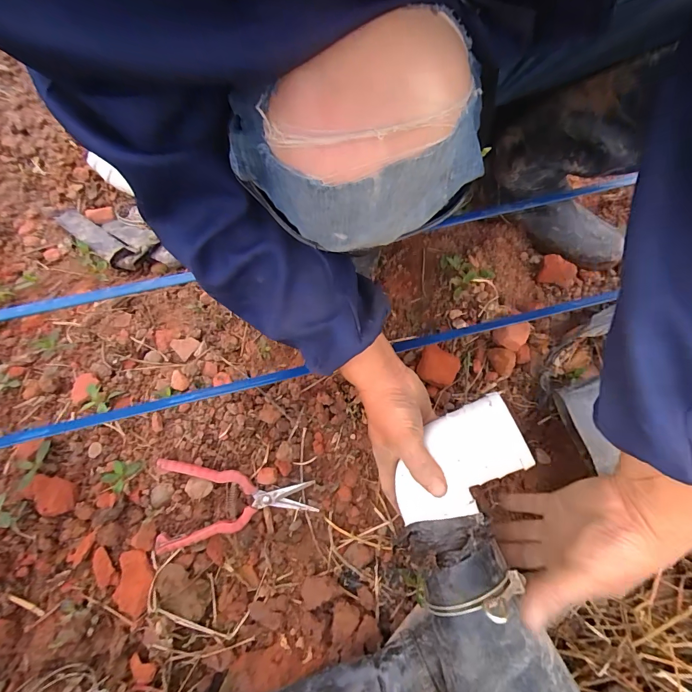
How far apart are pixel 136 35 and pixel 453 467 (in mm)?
351

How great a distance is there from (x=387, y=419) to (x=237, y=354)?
256mm

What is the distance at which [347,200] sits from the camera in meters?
0.192

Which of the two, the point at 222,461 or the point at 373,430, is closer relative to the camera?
the point at 373,430

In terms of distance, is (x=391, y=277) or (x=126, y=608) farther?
(x=391, y=277)

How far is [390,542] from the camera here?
1.452 ft

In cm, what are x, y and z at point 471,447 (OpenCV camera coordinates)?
(11.2, 9.0, 33.6)

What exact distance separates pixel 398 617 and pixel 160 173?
19.91 inches

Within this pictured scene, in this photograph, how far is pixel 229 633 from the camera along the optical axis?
420 millimetres

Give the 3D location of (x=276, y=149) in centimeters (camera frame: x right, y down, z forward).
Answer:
(-3.4, -9.7, 18.7)

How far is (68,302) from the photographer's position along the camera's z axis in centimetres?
44.9

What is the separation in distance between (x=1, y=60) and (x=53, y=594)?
35.33 inches

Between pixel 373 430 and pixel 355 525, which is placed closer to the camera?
pixel 373 430

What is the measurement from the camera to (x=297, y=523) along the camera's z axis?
0.435 metres

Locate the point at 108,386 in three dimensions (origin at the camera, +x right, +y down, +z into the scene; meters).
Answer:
(-0.306, 0.051, 0.483)

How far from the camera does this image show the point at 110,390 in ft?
1.574

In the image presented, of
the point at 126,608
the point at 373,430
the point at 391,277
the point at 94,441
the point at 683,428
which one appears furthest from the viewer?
the point at 391,277

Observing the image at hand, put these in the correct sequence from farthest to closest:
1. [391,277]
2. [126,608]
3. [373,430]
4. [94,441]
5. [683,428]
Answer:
[391,277]
[94,441]
[126,608]
[373,430]
[683,428]

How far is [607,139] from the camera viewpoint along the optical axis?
16.82 inches

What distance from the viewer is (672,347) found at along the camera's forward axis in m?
0.217

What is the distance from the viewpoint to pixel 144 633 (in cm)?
42.2

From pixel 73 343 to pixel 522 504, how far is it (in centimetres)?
62.0

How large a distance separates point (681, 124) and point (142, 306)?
615 mm
